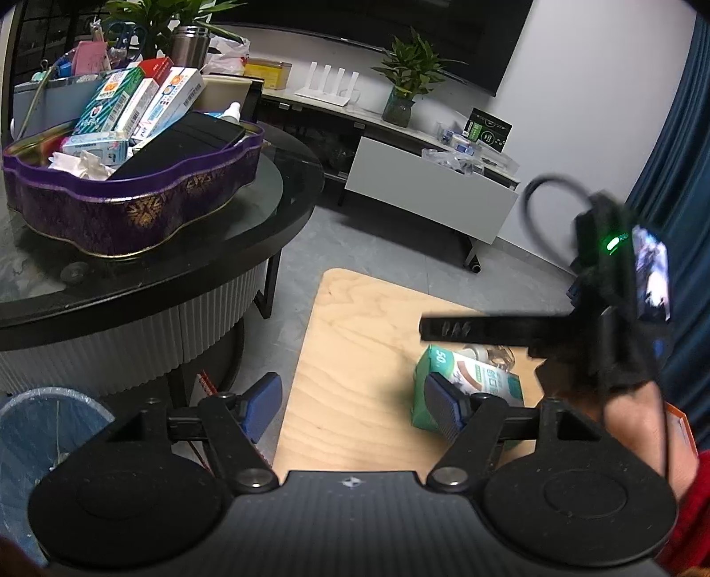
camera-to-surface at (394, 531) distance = 5 cm
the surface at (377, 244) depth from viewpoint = 130 cm
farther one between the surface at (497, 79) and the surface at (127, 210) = the surface at (497, 79)
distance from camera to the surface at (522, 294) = 141 cm
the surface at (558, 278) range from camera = 174 cm
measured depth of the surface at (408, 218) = 158 cm
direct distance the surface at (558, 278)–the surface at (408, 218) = 103 cm
